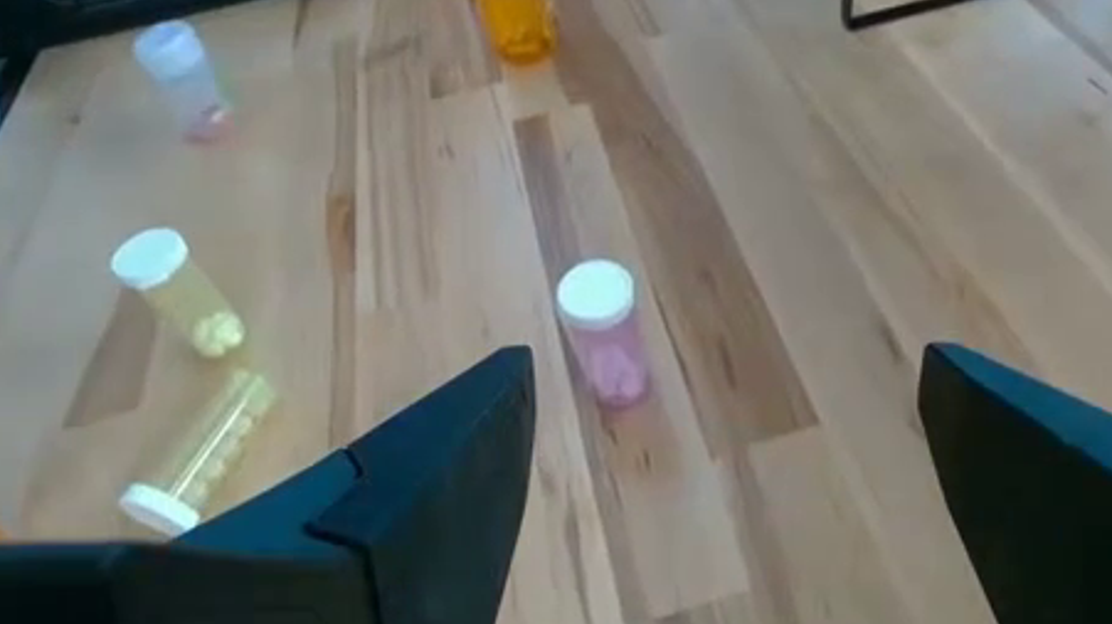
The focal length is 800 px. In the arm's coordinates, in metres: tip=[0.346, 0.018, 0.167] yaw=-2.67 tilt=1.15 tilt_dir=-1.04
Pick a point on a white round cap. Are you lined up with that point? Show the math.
White round cap: at (595, 292)
Where the gripper would land, going straight down: below the image
Gap right in the image ~ -0.049 m
Gap up in the image ~ 0.119 m
Image right, in the arm's axes = (cos(yaw), sin(yaw)) = (cos(-2.67), sin(-2.67)) = (-0.891, -0.454)
Image up, in the arm's axes = (-sin(yaw), cos(yaw)) = (0.454, -0.891)
Move = gap right * image right + gap up * image up = -0.049 * (-0.891, -0.454) + 0.119 * (0.454, -0.891) = (0.098, -0.084) m
Goal = tip + move = (0.346, 0.018) + (0.098, -0.084) = (0.444, -0.066) m
Length of the move = sqrt(0.098**2 + (-0.084)**2) = 0.129 m
Lined up (within 0.02 m)? 0.129 >= 0.02, so no
